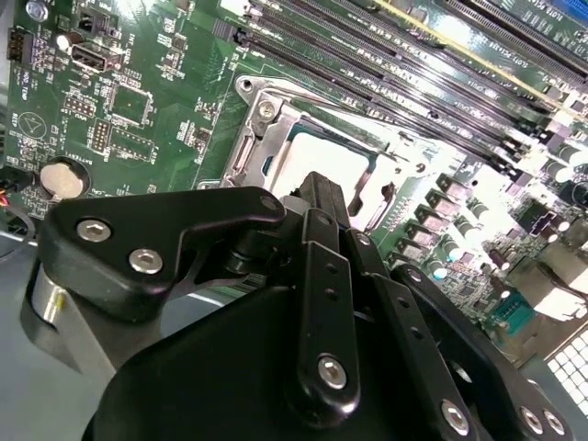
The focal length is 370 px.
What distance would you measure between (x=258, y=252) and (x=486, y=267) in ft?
0.54

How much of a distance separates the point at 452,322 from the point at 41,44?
0.19m

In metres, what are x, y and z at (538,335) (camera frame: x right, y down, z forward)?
(0.147, 0.071, 0.215)

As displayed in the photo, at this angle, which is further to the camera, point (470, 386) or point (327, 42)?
point (327, 42)

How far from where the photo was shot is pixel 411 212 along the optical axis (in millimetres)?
198

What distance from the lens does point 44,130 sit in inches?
6.74

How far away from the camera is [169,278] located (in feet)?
0.24

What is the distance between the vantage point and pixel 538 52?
154mm

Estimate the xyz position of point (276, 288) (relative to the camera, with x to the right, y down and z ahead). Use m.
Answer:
(-0.004, 0.017, 0.090)

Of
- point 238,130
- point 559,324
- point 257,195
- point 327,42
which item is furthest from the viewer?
point 559,324

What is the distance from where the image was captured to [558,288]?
190 mm

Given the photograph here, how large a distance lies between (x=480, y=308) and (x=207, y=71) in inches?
8.43

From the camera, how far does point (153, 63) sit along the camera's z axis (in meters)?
0.16

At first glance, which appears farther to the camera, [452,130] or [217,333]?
[452,130]

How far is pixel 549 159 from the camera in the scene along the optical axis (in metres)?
0.19

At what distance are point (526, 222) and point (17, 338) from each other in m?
0.25

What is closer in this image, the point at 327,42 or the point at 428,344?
the point at 428,344

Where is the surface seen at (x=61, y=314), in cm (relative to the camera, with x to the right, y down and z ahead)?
(-4.8, 2.0, 7.5)

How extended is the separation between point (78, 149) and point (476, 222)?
8.30 inches

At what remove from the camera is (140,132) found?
0.568 ft

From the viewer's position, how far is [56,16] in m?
0.15

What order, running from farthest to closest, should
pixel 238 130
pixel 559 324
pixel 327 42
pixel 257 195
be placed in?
pixel 559 324
pixel 238 130
pixel 327 42
pixel 257 195
